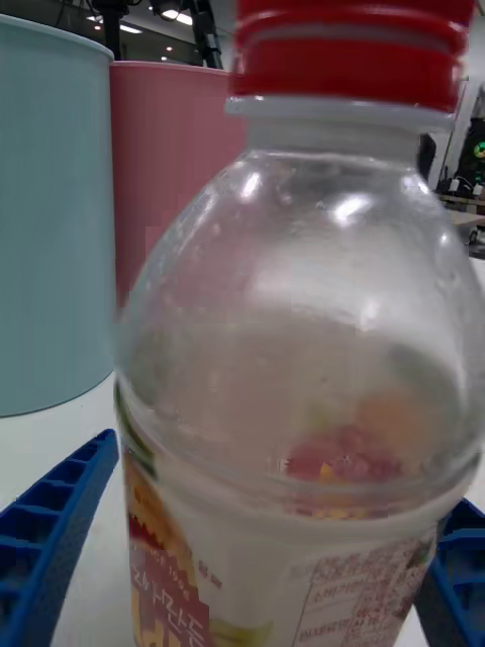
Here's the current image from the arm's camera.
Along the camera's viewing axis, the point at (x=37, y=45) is 19.1 cm out.
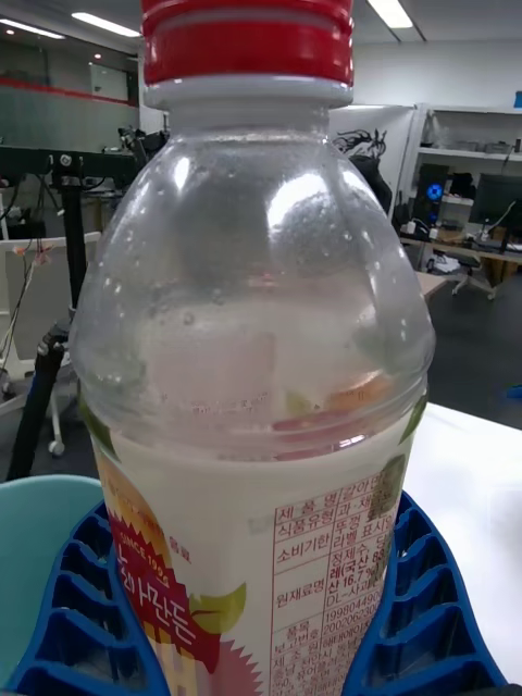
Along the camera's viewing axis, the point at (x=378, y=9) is 476.1 cm out.
